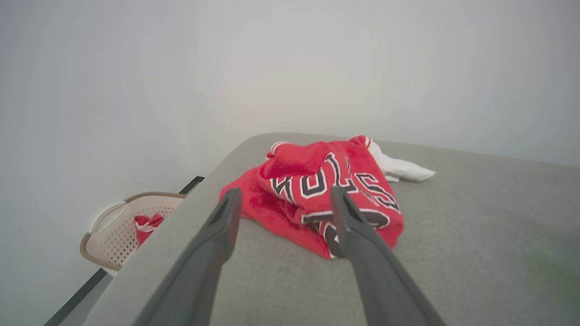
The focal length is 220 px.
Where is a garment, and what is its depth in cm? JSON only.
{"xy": [284, 186], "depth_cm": 23.4}
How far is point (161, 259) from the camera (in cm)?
26.8
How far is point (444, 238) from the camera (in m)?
0.258
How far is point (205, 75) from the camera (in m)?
0.707
